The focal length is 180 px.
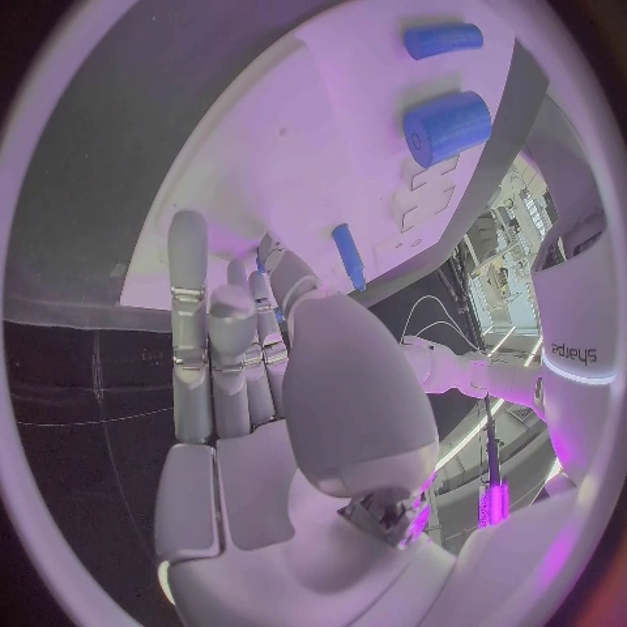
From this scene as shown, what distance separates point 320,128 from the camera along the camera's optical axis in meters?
0.081

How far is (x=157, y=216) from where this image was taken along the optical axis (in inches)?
3.30

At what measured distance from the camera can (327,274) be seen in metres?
0.267

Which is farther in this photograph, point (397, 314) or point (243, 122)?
point (397, 314)

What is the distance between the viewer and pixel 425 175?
0.119 m

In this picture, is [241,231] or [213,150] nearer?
[213,150]

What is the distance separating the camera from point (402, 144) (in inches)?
3.96

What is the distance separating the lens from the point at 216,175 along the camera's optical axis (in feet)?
0.274

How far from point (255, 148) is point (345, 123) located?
0.181ft

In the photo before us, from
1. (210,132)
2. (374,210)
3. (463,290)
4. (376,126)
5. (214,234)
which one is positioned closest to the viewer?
(210,132)

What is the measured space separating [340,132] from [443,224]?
283 mm

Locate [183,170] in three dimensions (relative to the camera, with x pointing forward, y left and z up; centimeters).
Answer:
(7.1, 6.9, 6.4)

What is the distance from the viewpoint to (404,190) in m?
0.141

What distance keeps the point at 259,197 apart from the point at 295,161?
33mm

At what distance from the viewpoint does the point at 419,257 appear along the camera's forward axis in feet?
1.277

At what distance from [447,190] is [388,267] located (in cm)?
21.3

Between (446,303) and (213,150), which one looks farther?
(446,303)

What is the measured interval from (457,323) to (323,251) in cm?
77.9

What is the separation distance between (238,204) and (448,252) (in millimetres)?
658

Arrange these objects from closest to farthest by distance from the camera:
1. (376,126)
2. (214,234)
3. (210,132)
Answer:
(210,132) < (376,126) < (214,234)

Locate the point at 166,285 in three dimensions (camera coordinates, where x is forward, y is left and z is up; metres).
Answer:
(0.146, 0.144, 0.022)

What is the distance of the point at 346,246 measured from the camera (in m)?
0.148

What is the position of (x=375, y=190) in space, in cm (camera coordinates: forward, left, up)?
(14.0, -6.3, 9.0)
